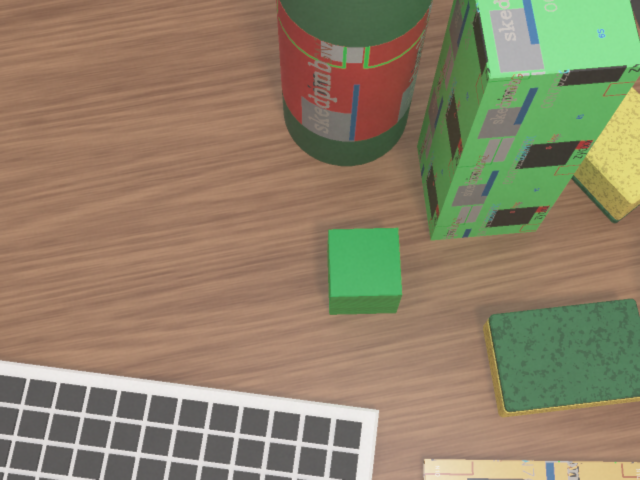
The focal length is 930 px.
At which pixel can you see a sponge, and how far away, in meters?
(564, 357), 0.568 meters

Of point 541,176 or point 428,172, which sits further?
point 428,172

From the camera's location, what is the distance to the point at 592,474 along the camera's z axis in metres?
0.562

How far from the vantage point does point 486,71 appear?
16.47 inches

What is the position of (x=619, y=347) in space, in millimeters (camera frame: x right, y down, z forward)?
(184, 66, 570)

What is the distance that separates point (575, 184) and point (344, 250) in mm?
178

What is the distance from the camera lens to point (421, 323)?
0.602 metres

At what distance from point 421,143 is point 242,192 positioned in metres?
0.126

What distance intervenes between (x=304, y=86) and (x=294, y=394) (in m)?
0.192

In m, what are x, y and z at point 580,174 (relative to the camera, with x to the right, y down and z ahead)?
(0.175, -0.044, 0.621)

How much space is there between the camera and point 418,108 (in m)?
0.654

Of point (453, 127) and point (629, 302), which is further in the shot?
point (629, 302)

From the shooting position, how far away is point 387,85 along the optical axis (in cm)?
54.1

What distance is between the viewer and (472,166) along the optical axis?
1.664 ft

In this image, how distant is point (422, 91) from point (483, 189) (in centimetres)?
14.1

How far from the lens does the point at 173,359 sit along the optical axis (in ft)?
1.945

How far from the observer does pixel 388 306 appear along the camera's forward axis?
0.587 m
